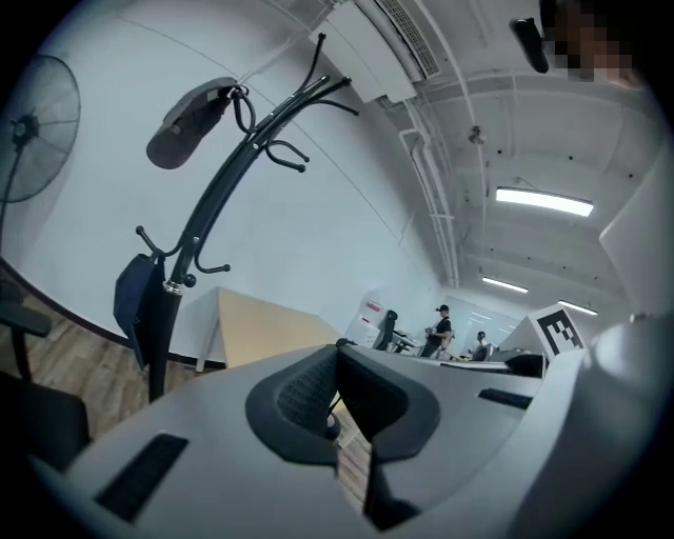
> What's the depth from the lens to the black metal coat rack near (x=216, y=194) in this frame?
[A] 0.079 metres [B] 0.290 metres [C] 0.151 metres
B
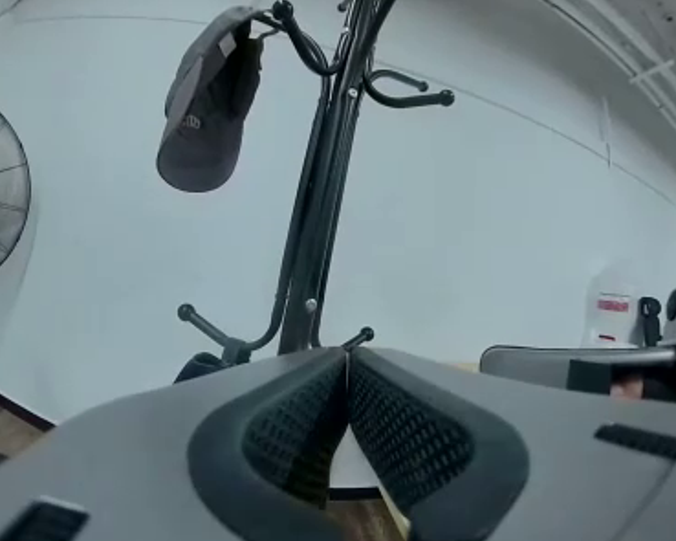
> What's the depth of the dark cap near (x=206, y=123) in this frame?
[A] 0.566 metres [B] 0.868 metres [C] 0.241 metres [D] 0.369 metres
D
